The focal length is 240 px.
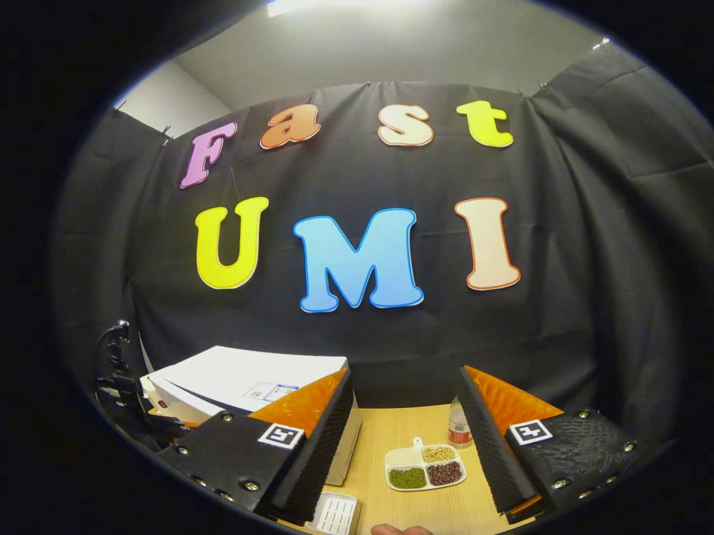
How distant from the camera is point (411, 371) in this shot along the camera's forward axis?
0.61 meters

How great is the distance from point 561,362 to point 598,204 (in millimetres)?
606

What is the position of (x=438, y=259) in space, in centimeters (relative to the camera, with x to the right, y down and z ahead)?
(21.9, -2.5, 61.6)

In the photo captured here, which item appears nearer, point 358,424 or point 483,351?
point 358,424

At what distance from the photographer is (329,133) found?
0.67 m

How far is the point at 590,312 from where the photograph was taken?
458 mm

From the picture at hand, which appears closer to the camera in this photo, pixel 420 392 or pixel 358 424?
pixel 358 424

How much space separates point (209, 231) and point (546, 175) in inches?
45.37

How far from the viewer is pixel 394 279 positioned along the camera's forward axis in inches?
24.83

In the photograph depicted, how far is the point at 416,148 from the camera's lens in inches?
24.92

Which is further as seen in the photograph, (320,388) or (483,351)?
(483,351)

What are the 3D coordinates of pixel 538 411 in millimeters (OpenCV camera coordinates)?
(78, 76, 65)

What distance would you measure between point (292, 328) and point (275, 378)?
0.26 m

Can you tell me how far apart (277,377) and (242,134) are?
92.5cm

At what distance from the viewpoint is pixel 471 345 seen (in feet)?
1.93

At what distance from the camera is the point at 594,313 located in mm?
445

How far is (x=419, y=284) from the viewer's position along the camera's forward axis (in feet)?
2.04
